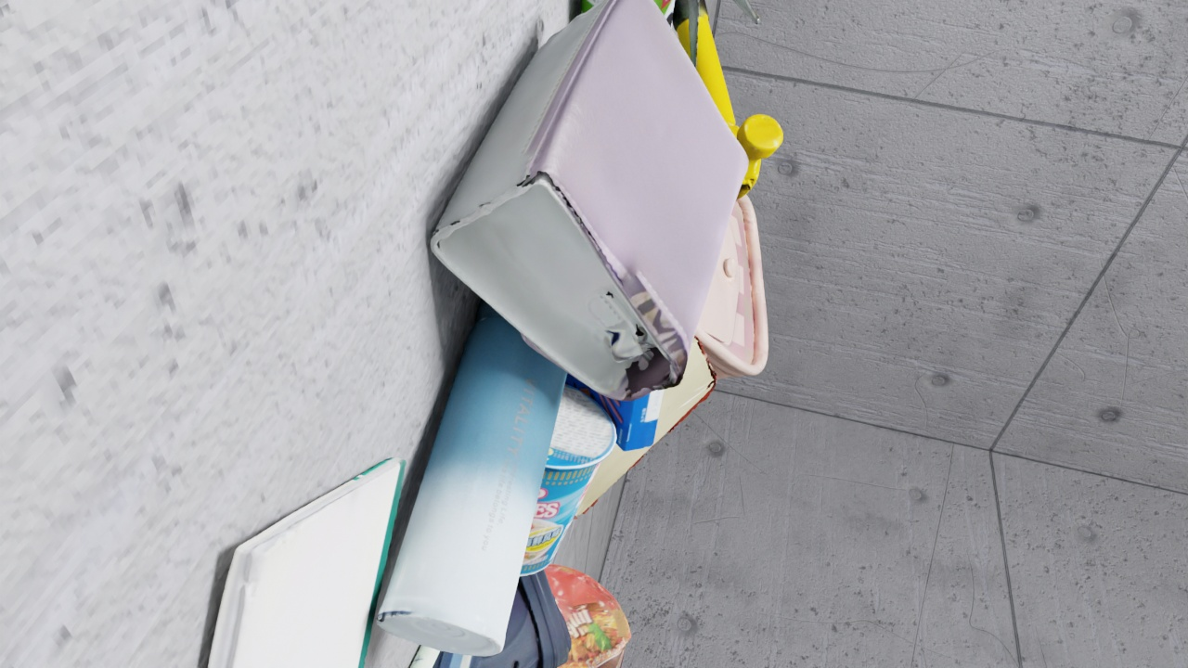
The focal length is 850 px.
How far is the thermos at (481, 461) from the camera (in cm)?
47.0
